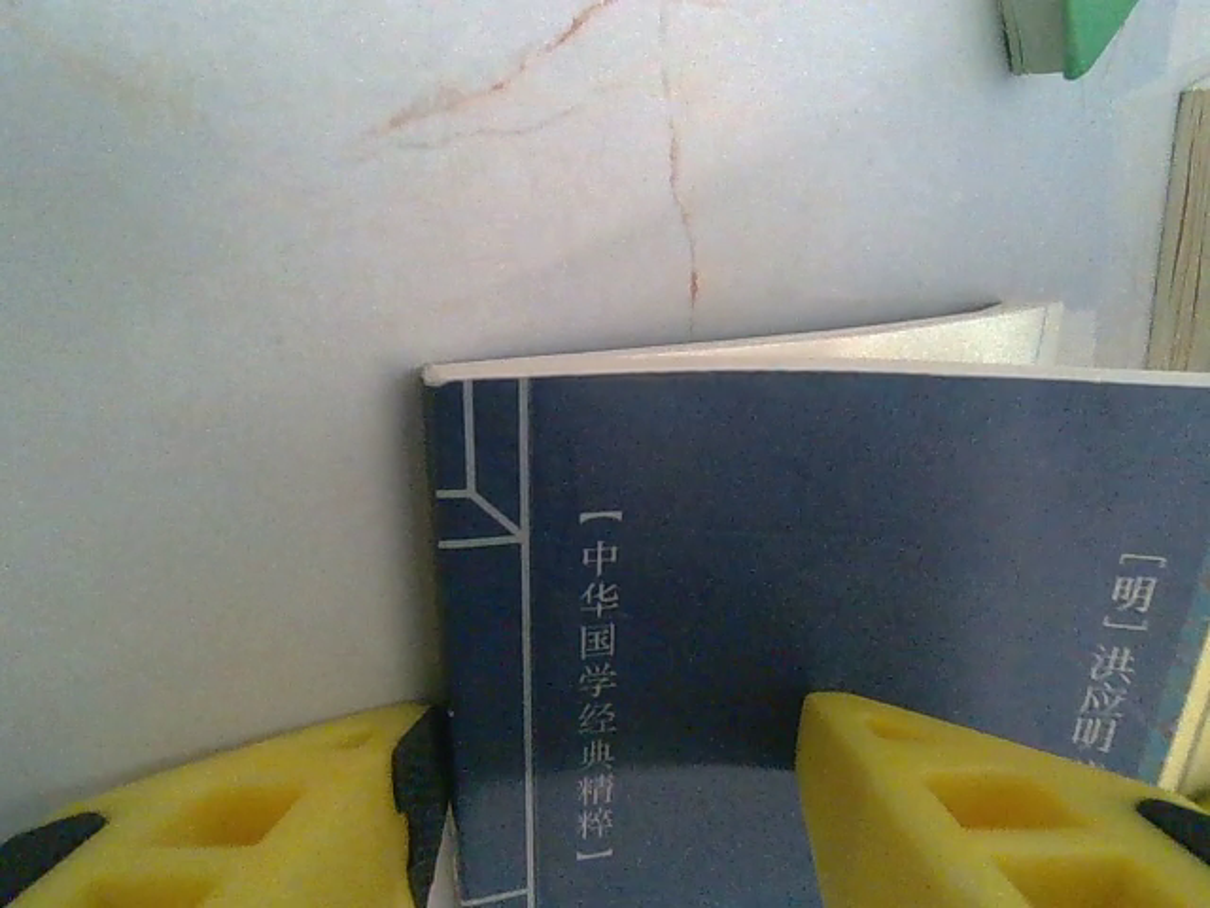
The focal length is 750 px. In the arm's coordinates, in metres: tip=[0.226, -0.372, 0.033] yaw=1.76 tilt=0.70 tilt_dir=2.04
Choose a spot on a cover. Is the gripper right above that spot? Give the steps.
Cover: pixel (813, 570)
Where the gripper would land: (619, 726)
Error right in the image: about 0.018 m
Error up in the image: about 0.021 m
Image right, in the arm's axes = (cos(yaw), sin(yaw)) = (cos(1.76), sin(1.76)) = (-0.188, 0.982)
Image up, in the arm's axes = (-sin(yaw), cos(yaw)) = (-0.982, -0.188)
Move = error right * image right + error up * image up = 0.018 * (-0.188, 0.982) + 0.021 * (-0.982, -0.188) = (-0.024, 0.014) m
Target = tip + move = (0.226, -0.372) + (-0.024, 0.014) = (0.202, -0.358) m
Length of the move = sqrt((-0.024)^2 + 0.014^2) = 0.028 m
Lined up (within 0.02 m)? 0.028 >= 0.02, so no
